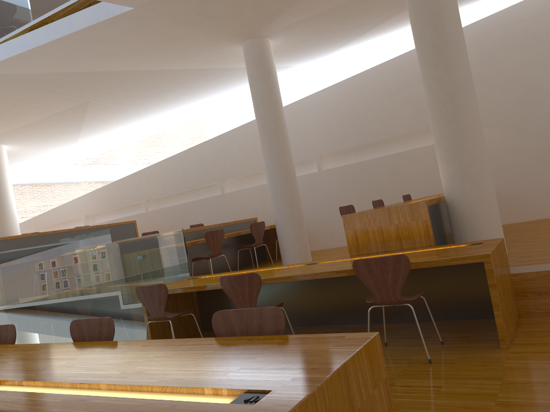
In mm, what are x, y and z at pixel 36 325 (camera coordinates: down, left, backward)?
(977, 1938, -3875)

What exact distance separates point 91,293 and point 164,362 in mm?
2808

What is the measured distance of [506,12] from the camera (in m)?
6.74

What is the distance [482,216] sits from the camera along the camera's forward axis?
4121 mm

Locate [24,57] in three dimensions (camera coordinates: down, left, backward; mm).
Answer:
(-2007, 3379, -6438)

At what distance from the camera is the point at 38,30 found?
608 centimetres

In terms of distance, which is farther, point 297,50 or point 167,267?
point 297,50

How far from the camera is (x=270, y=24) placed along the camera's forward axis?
6341 mm

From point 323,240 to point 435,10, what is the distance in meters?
4.93

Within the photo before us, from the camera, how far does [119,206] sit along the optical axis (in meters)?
11.2

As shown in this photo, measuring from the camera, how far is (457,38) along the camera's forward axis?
4183 millimetres

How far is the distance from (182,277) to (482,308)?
3012 millimetres

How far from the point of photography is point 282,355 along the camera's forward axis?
5.25 feet

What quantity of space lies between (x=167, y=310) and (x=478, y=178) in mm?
3214

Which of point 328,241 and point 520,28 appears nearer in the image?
point 520,28

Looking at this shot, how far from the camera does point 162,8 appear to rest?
5469 millimetres

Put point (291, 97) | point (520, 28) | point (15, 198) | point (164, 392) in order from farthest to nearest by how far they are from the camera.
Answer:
point (15, 198) > point (291, 97) > point (520, 28) > point (164, 392)

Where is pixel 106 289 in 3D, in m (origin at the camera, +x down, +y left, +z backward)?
(0.78, 1.57, -4.43)

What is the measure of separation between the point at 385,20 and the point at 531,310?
477 cm

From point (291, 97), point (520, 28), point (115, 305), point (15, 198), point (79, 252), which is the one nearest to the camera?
point (115, 305)

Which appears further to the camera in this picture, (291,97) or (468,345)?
(291,97)

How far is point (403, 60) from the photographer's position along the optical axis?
24.7 ft

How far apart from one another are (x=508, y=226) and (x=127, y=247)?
16.6 feet
